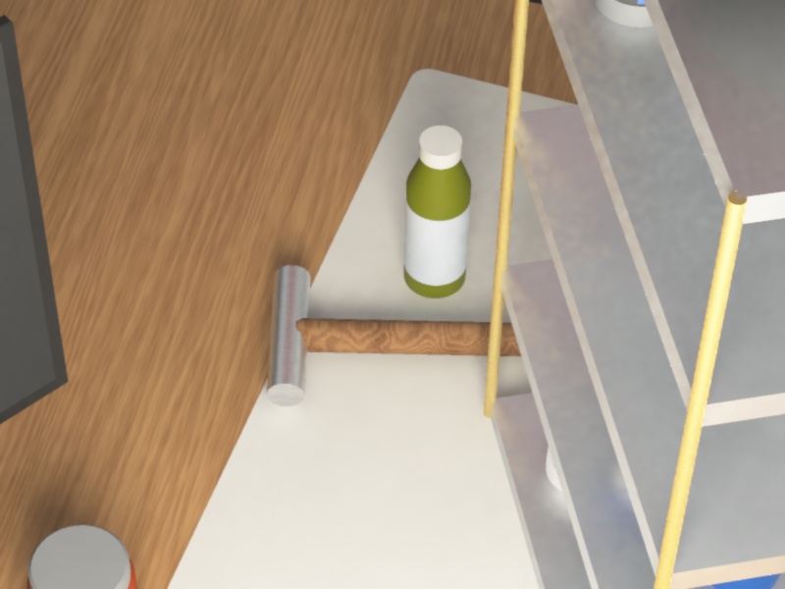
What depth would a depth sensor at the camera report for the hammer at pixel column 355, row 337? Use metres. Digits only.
1.62
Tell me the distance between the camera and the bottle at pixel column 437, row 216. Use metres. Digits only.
1.60
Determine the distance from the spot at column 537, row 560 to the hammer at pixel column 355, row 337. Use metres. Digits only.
0.22
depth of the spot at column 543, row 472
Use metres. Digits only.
1.55
